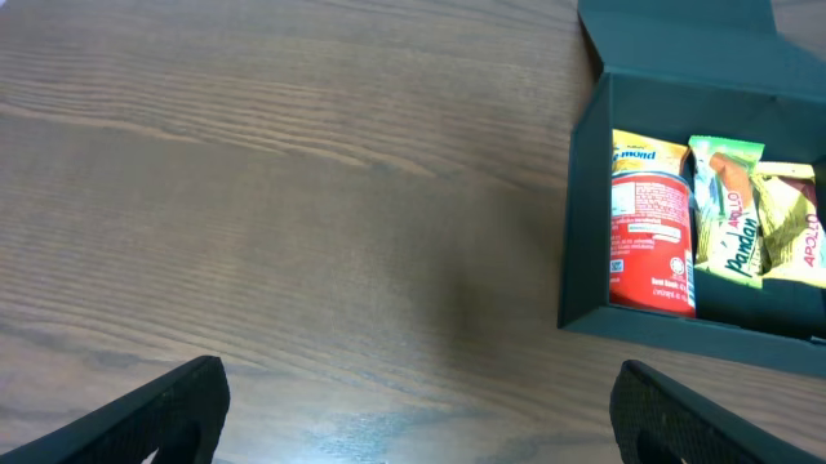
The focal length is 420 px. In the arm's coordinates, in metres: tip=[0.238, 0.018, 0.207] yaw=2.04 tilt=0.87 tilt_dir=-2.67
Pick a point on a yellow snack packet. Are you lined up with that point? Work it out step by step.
Yellow snack packet: pixel (784, 179)
Going straight down, the gripper lands at: (415, 405)
Error right in the picture ≈ 0.292 m
Error up in the picture ≈ 0.166 m
Picture right, in the arm's axes = (cos(yaw), sin(yaw)) = (cos(2.04), sin(2.04)) = (-0.452, 0.892)
Picture up, in the arm's axes = (-sin(yaw), cos(yaw)) = (-0.892, -0.452)
Move = error right × picture right + error up × picture up = 0.292 × (-0.452, 0.892) + 0.166 × (-0.892, -0.452) = (-0.280, 0.185) m
New position = tip + move = (0.238, 0.018) + (-0.280, 0.185) = (-0.042, 0.203) m
Length of the move = √((-0.280)² + 0.185²) = 0.336 m
Lined up (within 0.02 m)? 0.336 ≥ 0.02, so no
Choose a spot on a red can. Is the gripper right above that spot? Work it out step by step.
Red can: pixel (652, 266)
Going straight down, the gripper lands at: (415, 405)
Error right in the picture ≈ 0.147 m
Error up in the picture ≈ 0.079 m
Picture right, in the arm's axes = (cos(yaw), sin(yaw)) = (cos(2.04), sin(2.04)) = (-0.452, 0.892)
Picture up, in the arm's axes = (-sin(yaw), cos(yaw)) = (-0.892, -0.452)
Move = error right × picture right + error up × picture up = 0.147 × (-0.452, 0.892) + 0.079 × (-0.892, -0.452) = (-0.137, 0.095) m
New position = tip + move = (0.238, 0.018) + (-0.137, 0.095) = (0.101, 0.113) m
Length of the move = √((-0.137)² + 0.095²) = 0.167 m
Lined up (within 0.02 m)? 0.167 ≥ 0.02, so no
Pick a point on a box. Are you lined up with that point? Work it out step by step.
Box: pixel (704, 76)
Going straight down, the gripper lands at: (415, 405)
Error right in the picture ≈ 0.212 m
Error up in the picture ≈ 0.223 m
Picture right, in the arm's axes = (cos(yaw), sin(yaw)) = (cos(2.04), sin(2.04)) = (-0.452, 0.892)
Picture up, in the arm's axes = (-sin(yaw), cos(yaw)) = (-0.892, -0.452)
Move = error right × picture right + error up × picture up = 0.212 × (-0.452, 0.892) + 0.223 × (-0.892, -0.452) = (-0.295, 0.088) m
New position = tip + move = (0.238, 0.018) + (-0.295, 0.088) = (-0.057, 0.106) m
Length of the move = √((-0.295)² + 0.088²) = 0.308 m
Lined up (within 0.02 m)? 0.308 ≥ 0.02, so no
